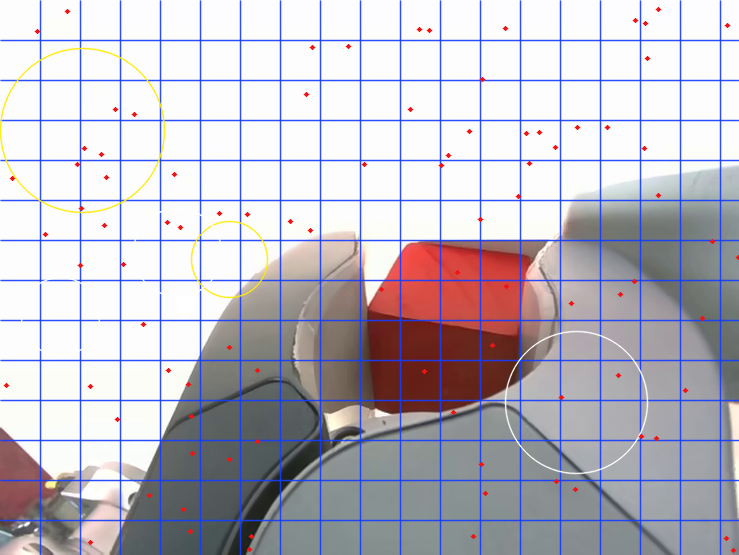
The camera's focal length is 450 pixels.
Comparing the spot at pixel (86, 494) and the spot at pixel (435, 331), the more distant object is the spot at pixel (86, 494).
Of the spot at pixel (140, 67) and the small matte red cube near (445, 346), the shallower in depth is the small matte red cube near (445, 346).
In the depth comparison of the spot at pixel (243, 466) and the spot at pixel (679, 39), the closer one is the spot at pixel (243, 466).
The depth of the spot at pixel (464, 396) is 11.5cm.
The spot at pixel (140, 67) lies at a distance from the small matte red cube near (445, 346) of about 13.8cm.
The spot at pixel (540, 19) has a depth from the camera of 10.5cm.
